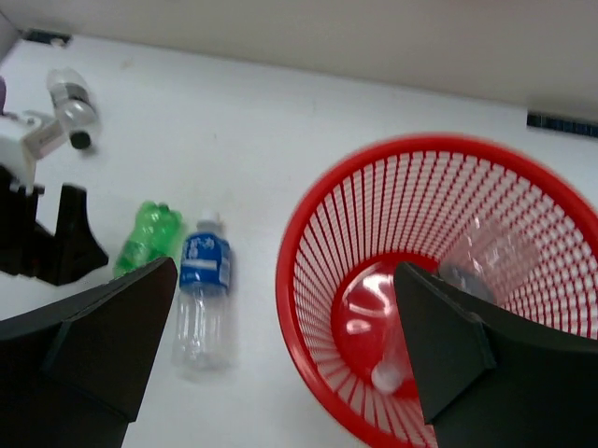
Nearer to camera: the spot at column 455, row 402, or the spot at column 7, row 149? Return JSON. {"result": "spot at column 455, row 402"}
Nearer to camera: the spot at column 434, row 119, or the bin near column 439, row 145? Return JSON. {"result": "bin near column 439, row 145"}
Nearer to camera: the spot at column 213, row 55, or the spot at column 535, row 54? Return JSON. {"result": "spot at column 535, row 54"}
Nearer to camera: the spot at column 580, row 58, or the spot at column 525, row 110? Return JSON. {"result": "spot at column 580, row 58"}
What's the straight distance from the bin near column 439, row 145 over to the spot at column 434, row 119? (Unit: inches) Return JSON. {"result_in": 11.9}
What is the Euclidean distance between the spot at column 7, row 149 and the spot at column 535, row 54? (Unit: inches) Return JSON. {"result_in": 24.6}
How much distance lies between the spot at column 455, row 402 and the spot at column 580, row 58, point to point? (Unit: inches) Return JSON. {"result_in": 23.4}
